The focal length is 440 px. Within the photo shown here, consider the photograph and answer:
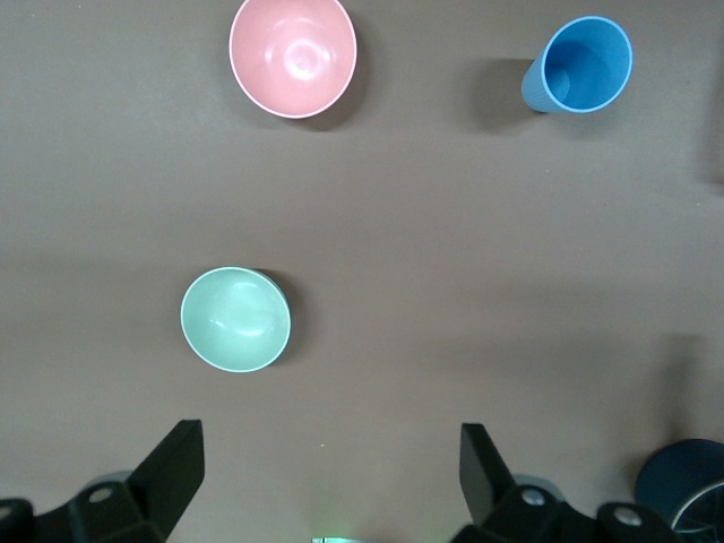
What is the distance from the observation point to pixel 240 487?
0.642 meters

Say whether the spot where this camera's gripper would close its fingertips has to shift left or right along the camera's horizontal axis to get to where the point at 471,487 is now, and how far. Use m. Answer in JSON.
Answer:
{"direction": "right", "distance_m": 0.043}

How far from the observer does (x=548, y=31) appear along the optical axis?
0.492m

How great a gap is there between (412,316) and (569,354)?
8.44 inches

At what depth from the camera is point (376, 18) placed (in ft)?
1.627

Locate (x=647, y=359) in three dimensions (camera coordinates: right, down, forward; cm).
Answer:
(37.2, 11.3, 57.1)

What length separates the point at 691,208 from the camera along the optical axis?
528 millimetres

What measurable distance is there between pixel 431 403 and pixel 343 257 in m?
0.234

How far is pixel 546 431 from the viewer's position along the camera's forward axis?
0.600m

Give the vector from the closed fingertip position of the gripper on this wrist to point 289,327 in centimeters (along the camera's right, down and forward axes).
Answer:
(-8.3, 0.8, 38.0)

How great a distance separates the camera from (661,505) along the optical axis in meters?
0.546

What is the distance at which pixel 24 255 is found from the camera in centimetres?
57.6

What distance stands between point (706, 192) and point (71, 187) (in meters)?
0.787

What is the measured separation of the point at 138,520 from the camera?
97mm

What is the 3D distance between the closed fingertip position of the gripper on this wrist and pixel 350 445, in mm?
491

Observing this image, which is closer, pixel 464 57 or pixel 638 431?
pixel 464 57

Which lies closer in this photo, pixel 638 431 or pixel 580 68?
pixel 580 68

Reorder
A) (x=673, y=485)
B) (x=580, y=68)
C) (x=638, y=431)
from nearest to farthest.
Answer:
(x=580, y=68) < (x=673, y=485) < (x=638, y=431)

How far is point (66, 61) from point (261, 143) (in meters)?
0.252

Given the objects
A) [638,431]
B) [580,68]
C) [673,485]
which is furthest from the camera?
[638,431]

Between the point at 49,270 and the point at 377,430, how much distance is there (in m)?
0.494

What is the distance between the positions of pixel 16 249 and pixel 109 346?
0.174 m

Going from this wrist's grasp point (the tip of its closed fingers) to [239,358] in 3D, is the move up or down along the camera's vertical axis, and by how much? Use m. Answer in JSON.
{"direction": "down", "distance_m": 0.049}

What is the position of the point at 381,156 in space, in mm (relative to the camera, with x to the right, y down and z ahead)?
(20, -141, 530)

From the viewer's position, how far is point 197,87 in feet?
1.709

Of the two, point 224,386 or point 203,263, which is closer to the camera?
point 203,263

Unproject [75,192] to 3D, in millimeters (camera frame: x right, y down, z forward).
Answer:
(-371, -103, 555)
